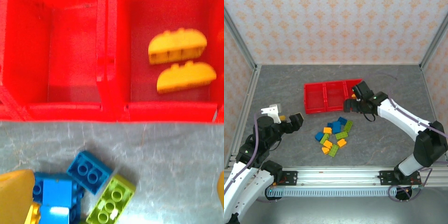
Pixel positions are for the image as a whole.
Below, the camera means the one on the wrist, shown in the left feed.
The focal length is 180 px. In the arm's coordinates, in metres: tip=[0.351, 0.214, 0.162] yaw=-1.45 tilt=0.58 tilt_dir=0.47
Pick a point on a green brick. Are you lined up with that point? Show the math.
Green brick: at (111, 201)
Spot straight below the gripper: (151, 148)
Offset right in the image ≈ -0.046 m
Offset up in the image ≈ -0.061 m
Image right, in the arm's axes = (cos(yaw), sin(yaw)) = (cos(-1.45), sin(-1.45)) = (0.121, -0.993)
Image up, in the arm's axes = (-sin(yaw), cos(yaw)) = (0.993, 0.121)
Move = offset right × image right + offset up × image up = -0.046 × (0.121, -0.993) + (-0.061) × (0.993, 0.121) = (-0.066, 0.038) m
New position = tip + move = (0.351, 0.214) + (-0.066, 0.038) = (0.285, 0.252) m
Length of the move = √((-0.066)² + 0.038²) = 0.076 m
Lined up (within 0.02 m)? 0.076 ≥ 0.02, so no
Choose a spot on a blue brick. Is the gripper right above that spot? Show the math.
Blue brick: at (89, 172)
Spot straight below the gripper: (151, 148)
Offset right in the image ≈ -0.074 m
Offset up in the image ≈ -0.029 m
Image right, in the arm's axes = (cos(yaw), sin(yaw)) = (cos(-1.45), sin(-1.45)) = (0.121, -0.993)
Image up, in the arm's axes = (-sin(yaw), cos(yaw)) = (0.993, 0.121)
Move = offset right × image right + offset up × image up = -0.074 × (0.121, -0.993) + (-0.029) × (0.993, 0.121) = (-0.038, 0.070) m
New position = tip + move = (0.351, 0.214) + (-0.038, 0.070) = (0.313, 0.284) m
Length of the move = √((-0.038)² + 0.070²) = 0.080 m
Lined up (within 0.02 m)? 0.080 ≥ 0.02, so no
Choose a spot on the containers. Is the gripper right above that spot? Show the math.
Containers: at (64, 112)
Spot straight below the gripper: (151, 148)
Offset right in the image ≈ -0.095 m
Offset up in the image ≈ 0.044 m
Image right, in the arm's axes = (cos(yaw), sin(yaw)) = (cos(-1.45), sin(-1.45)) = (0.121, -0.993)
Image up, in the arm's axes = (-sin(yaw), cos(yaw)) = (0.993, 0.121)
Move = offset right × image right + offset up × image up = -0.095 × (0.121, -0.993) + 0.044 × (0.993, 0.121) = (0.032, 0.100) m
New position = tip + move = (0.351, 0.214) + (0.032, 0.100) = (0.383, 0.314) m
Length of the move = √(0.032² + 0.100²) = 0.105 m
Lined up (within 0.02 m)? 0.105 ≥ 0.02, so no
